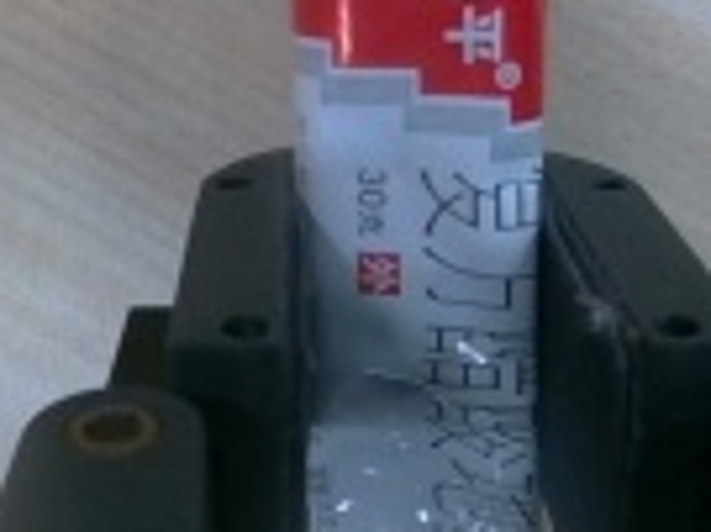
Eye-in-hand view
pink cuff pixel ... No pink cuff in this image
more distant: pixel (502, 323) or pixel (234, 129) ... pixel (234, 129)
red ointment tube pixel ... (423, 44)
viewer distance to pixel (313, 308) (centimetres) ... 8.9
